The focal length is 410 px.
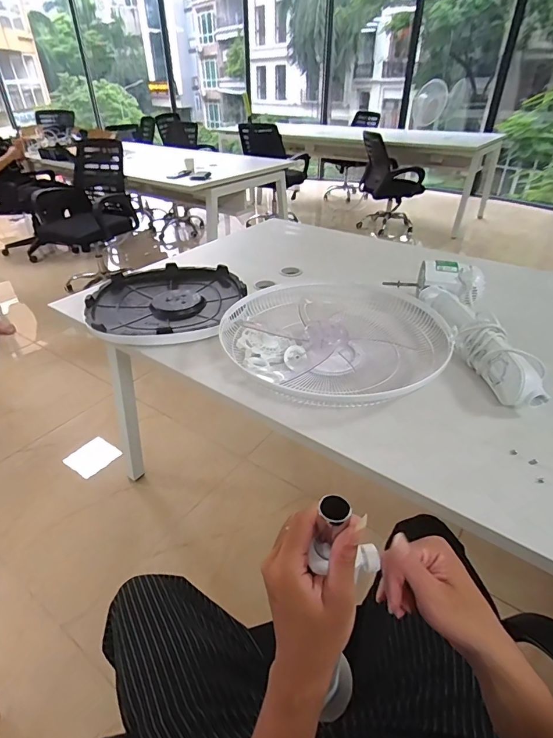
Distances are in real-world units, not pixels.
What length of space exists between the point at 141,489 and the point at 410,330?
3.970 ft

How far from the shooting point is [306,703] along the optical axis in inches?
11.29

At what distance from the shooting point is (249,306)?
1.02m

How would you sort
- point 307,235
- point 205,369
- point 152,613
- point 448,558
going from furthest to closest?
point 307,235
point 205,369
point 152,613
point 448,558

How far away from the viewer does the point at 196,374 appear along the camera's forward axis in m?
0.84

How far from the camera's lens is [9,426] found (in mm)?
2000

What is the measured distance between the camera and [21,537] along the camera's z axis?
141.2cm

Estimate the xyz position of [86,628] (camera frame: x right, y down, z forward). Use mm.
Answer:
(-527, 723, 1082)

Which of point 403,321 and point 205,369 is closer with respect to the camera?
point 205,369

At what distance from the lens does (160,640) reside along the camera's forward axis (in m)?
0.55

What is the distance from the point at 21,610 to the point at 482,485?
1351mm

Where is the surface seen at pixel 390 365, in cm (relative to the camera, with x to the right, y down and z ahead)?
(23.0, -0.6, 83.0)

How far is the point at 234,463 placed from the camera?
162.6 cm

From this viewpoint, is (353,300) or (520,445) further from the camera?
(353,300)

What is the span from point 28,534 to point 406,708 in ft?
4.74

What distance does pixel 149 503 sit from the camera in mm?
1530

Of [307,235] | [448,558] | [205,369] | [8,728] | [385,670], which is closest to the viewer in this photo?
[448,558]

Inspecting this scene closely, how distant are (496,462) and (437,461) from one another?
0.09 metres

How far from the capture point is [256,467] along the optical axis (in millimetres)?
1605

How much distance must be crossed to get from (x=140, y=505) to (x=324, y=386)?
1083mm

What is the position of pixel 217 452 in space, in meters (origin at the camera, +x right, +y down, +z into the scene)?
(-0.248, 0.353, 1.696)

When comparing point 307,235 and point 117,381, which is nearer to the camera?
point 117,381

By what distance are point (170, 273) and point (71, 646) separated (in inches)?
43.74
